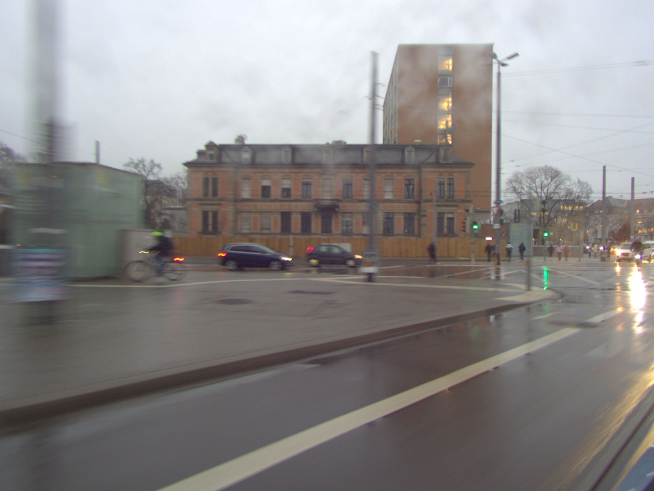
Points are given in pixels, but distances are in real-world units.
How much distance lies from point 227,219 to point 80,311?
44725 millimetres

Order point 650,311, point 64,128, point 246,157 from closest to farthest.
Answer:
1. point 64,128
2. point 650,311
3. point 246,157

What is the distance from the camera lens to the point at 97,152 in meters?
48.9

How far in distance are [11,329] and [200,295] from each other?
167 inches

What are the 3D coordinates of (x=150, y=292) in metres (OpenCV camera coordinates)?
(-4.74, 1.21, 11.21)

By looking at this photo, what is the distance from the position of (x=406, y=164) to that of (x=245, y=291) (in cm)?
4269

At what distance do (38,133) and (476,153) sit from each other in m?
79.6

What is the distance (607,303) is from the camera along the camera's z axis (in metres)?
11.0

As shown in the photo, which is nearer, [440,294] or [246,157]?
[440,294]

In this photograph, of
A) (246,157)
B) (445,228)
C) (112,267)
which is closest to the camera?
(112,267)

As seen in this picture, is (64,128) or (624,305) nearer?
(64,128)

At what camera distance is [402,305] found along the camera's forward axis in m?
9.65

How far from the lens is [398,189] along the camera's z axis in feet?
169

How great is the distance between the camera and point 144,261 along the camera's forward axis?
14.1 meters

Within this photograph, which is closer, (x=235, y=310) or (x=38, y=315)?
(x=38, y=315)

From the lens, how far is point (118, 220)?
53.4 ft

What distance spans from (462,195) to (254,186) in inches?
1018

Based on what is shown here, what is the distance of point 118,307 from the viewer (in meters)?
8.74

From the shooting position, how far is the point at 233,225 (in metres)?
52.0

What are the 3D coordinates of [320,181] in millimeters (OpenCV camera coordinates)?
(-749, -7754, 51987)

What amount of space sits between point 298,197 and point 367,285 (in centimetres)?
3893

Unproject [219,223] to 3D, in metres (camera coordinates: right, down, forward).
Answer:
(-13.49, -2.63, 52.02)

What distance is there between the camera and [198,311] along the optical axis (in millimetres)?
8194
